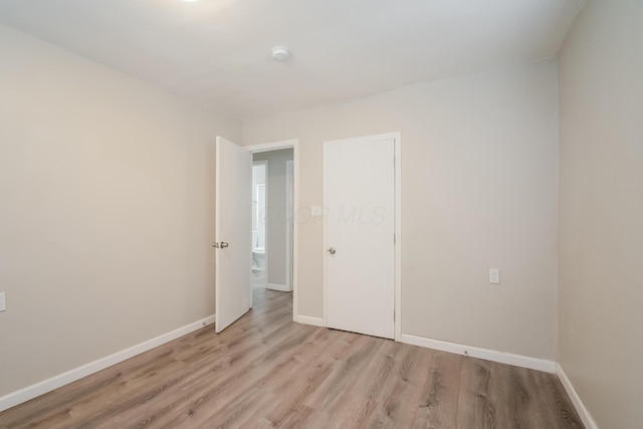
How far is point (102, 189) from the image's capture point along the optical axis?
2299 mm

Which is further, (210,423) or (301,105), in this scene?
(301,105)

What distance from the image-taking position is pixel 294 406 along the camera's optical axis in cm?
181

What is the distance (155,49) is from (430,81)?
233 cm

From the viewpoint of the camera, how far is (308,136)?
10.6 ft

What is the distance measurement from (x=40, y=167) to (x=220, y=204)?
1372mm

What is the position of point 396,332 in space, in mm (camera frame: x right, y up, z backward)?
(742, -1166, -2764)

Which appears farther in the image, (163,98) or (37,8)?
(163,98)

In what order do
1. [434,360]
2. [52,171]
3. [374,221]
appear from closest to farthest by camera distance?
1. [52,171]
2. [434,360]
3. [374,221]

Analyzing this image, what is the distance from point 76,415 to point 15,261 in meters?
1.07

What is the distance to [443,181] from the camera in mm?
2572

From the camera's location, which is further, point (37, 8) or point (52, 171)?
point (52, 171)

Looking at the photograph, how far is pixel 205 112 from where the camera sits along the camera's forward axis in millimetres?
3186

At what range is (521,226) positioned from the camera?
89.9 inches

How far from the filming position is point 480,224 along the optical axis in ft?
7.97

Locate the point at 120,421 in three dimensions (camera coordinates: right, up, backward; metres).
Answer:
(-1.21, -1.25, -1.68)

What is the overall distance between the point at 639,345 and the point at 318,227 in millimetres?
2463

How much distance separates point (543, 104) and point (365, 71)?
1.45 m

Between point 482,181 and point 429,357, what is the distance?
161cm

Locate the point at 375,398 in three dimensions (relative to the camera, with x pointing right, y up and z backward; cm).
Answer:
(37, -125, -190)

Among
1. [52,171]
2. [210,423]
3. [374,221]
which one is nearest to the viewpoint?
[210,423]

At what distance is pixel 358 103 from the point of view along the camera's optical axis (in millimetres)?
2967

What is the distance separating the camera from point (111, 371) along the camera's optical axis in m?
2.24
